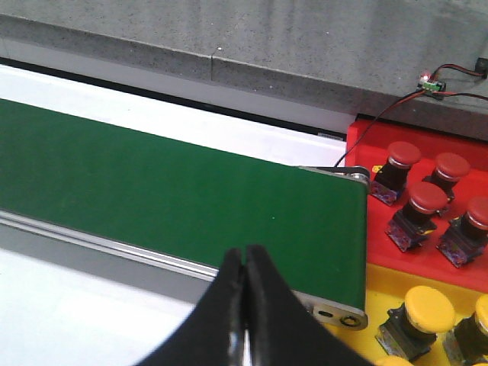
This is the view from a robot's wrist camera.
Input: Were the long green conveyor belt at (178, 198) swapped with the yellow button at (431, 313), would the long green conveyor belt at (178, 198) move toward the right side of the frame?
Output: yes
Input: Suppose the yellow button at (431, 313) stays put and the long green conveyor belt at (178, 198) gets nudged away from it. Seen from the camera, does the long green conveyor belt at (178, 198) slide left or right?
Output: left
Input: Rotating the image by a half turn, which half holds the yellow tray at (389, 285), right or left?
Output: left
